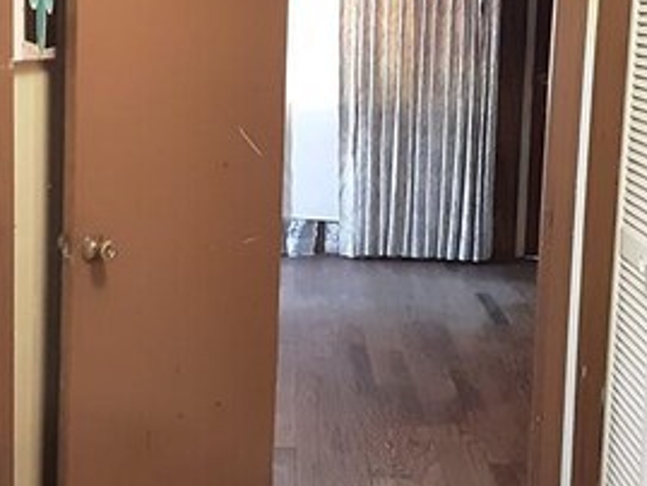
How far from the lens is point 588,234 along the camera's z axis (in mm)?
2775

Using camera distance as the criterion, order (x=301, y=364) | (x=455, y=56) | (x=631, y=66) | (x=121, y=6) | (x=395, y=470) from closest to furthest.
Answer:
1. (x=121, y=6)
2. (x=631, y=66)
3. (x=395, y=470)
4. (x=301, y=364)
5. (x=455, y=56)

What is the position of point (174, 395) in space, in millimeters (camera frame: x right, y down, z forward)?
(-337, 341, 2567)

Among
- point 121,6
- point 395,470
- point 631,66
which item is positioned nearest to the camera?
point 121,6

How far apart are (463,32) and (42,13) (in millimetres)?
3863

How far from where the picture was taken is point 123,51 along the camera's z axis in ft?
7.40

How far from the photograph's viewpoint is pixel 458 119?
19.0 feet

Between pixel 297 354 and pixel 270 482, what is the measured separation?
1.49 m

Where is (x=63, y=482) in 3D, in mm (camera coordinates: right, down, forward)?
(-542, 494, 2382)

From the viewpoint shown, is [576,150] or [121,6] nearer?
[121,6]

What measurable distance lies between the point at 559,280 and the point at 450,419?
1082 millimetres

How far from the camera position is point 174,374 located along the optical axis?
2554mm

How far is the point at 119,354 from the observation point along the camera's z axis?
241cm

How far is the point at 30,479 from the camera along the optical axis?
239 cm

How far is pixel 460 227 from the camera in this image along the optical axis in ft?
19.4

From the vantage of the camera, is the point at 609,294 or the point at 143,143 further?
the point at 609,294

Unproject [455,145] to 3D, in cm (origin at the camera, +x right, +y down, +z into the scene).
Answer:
(68, -51, 581)

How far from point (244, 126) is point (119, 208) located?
0.40 m

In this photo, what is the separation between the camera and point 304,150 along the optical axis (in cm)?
581

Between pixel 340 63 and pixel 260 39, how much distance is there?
10.5 feet

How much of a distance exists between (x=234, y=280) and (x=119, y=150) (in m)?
0.50

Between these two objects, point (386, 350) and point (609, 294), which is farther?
point (386, 350)

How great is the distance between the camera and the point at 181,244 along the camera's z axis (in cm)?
249
